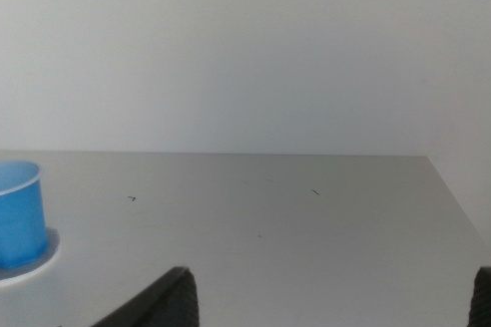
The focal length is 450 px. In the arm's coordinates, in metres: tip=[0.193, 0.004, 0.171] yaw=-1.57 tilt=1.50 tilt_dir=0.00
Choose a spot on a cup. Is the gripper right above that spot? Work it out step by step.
Cup: pixel (15, 212)
Going straight down, the gripper lands: below the picture
Gap right in the picture ≈ -0.255 m
Gap up in the picture ≈ 0.237 m
Picture right, in the arm's axes = (cos(yaw), sin(yaw)) = (cos(-1.57), sin(-1.57)) = (0.001, -1.000)
Picture up, in the arm's axes = (-sin(yaw), cos(yaw)) = (1.000, 0.001)
Move = gap right * picture right + gap up * picture up = -0.255 * (0.001, -1.000) + 0.237 * (1.000, 0.001) = (0.237, 0.255) m
Goal = tip + move = (0.193, 0.004) + (0.237, 0.255) = (0.430, 0.259) m
Length of the move = sqrt(0.237^2 + 0.255^2) = 0.348 m
Lined up (within 0.02 m)? 0.348 >= 0.02, so no
